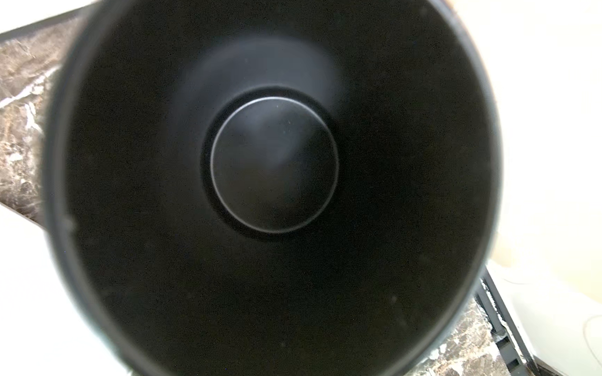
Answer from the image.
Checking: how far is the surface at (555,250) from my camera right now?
24.5 cm

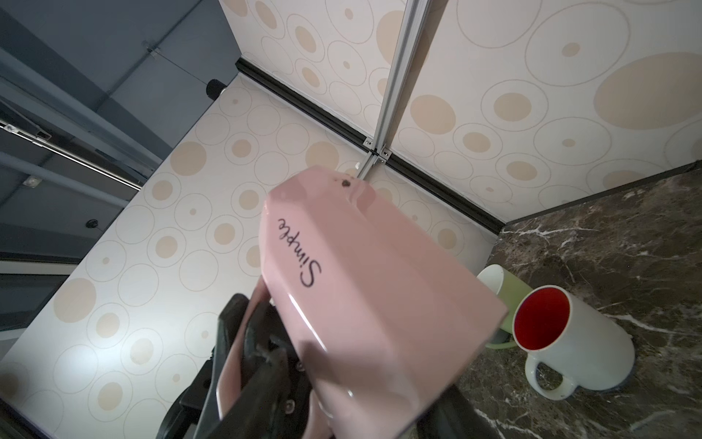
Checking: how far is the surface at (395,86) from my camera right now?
49.6 cm

